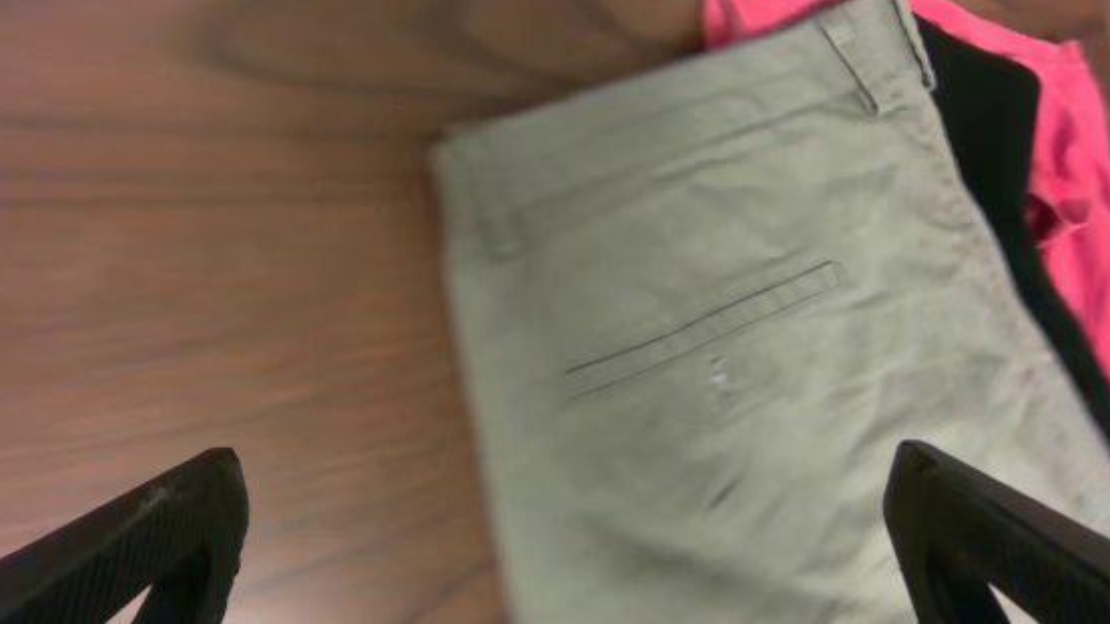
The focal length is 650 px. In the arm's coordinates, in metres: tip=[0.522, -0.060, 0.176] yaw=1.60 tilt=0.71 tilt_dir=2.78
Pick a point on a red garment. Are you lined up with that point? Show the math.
Red garment: at (1100, 245)
Spot straight below the gripper: (423, 437)
Gap right in the image ≈ 0.381 m
Gap up in the image ≈ 0.105 m
Image right, in the arm's axes = (cos(yaw), sin(yaw)) = (cos(1.60), sin(1.60)) = (-0.029, 1.000)
Image up, in the arm's axes = (-sin(yaw), cos(yaw)) = (-1.000, -0.029)
Move = gap right * image right + gap up * image up = 0.381 * (-0.029, 1.000) + 0.105 * (-1.000, -0.029) = (-0.116, 0.378) m
Goal = tip + move = (0.522, -0.060) + (-0.116, 0.378) = (0.406, 0.318) m
Distance to move = sqrt((-0.116)^2 + 0.378^2) = 0.395 m
Lined up (within 0.02 m)? 0.395 >= 0.02, so no
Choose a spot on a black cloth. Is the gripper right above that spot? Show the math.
Black cloth: at (986, 123)
Spot straight below the gripper: (423, 437)
Gap right in the image ≈ 0.276 m
Gap up in the image ≈ 0.158 m
Image right, in the arm's axes = (cos(yaw), sin(yaw)) = (cos(1.60), sin(1.60)) = (-0.029, 1.000)
Image up, in the arm's axes = (-sin(yaw), cos(yaw)) = (-1.000, -0.029)
Move = gap right * image right + gap up * image up = 0.276 * (-0.029, 1.000) + 0.158 * (-1.000, -0.029) = (-0.166, 0.271) m
Goal = tip + move = (0.522, -0.060) + (-0.166, 0.271) = (0.356, 0.211) m
Distance to move = sqrt((-0.166)^2 + 0.271^2) = 0.318 m
Lined up (within 0.02 m)? 0.318 >= 0.02, so no
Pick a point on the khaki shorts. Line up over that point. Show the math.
Khaki shorts: at (729, 364)
Spot straight below the gripper: (423, 437)
Gap right in the image ≈ 0.127 m
Gap up in the image ≈ 0.031 m
Image right, in the arm's axes = (cos(yaw), sin(yaw)) = (cos(1.60), sin(1.60)) = (-0.029, 1.000)
Image up, in the arm's axes = (-sin(yaw), cos(yaw)) = (-1.000, -0.029)
Move = gap right * image right + gap up * image up = 0.127 * (-0.029, 1.000) + 0.031 * (-1.000, -0.029) = (-0.035, 0.126) m
Goal = tip + move = (0.522, -0.060) + (-0.035, 0.126) = (0.487, 0.066) m
Distance to move = sqrt((-0.035)^2 + 0.126^2) = 0.131 m
Lined up before moving (within 0.02 m)? 0.131 >= 0.02, so no
